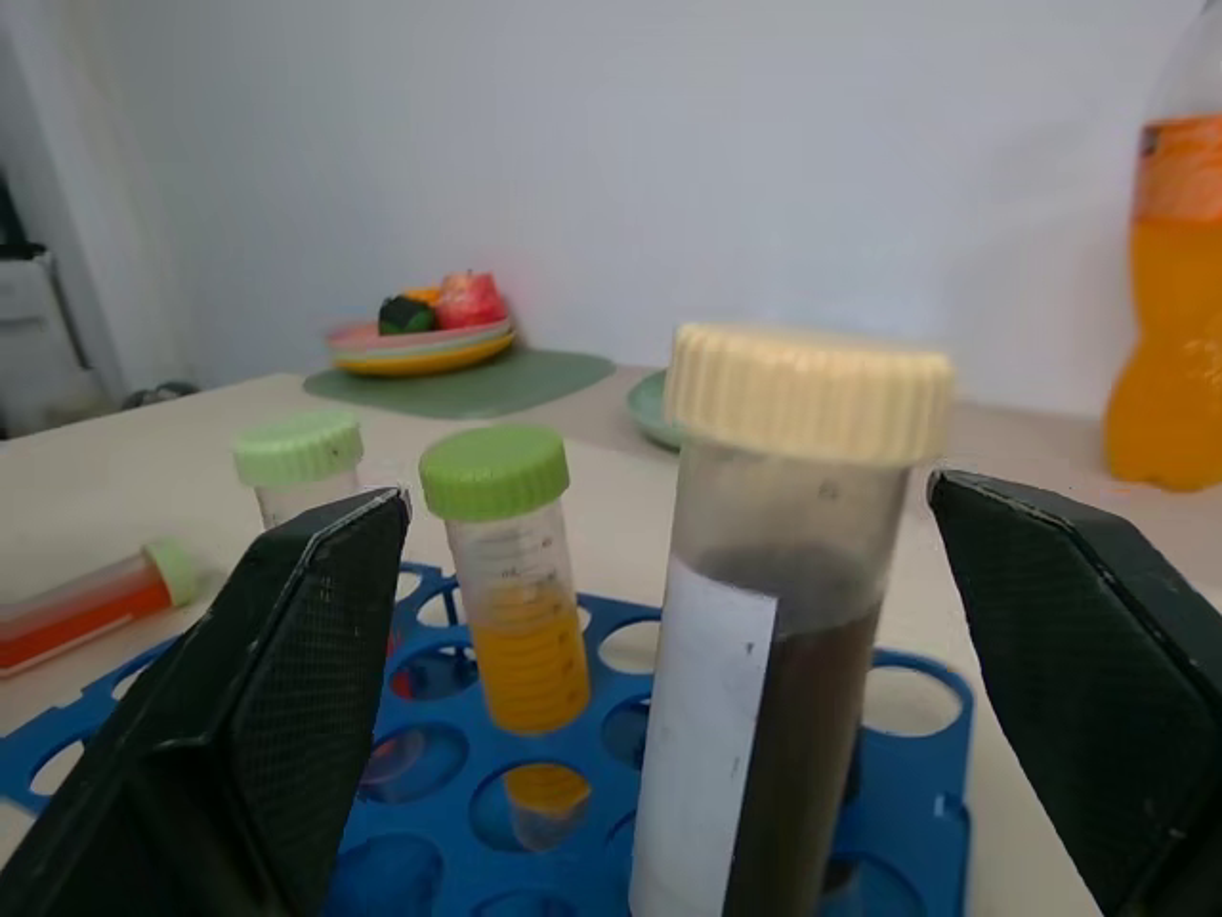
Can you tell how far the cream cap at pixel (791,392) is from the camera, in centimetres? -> 8.5 cm
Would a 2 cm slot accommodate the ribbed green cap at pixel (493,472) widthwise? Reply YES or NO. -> NO
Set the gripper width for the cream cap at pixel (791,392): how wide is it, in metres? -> 0.015 m
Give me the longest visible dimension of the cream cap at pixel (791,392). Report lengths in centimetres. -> 3.4 cm
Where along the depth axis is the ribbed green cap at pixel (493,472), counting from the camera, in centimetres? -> 16.6 cm
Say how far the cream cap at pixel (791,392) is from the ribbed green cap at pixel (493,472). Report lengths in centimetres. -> 9.3 cm
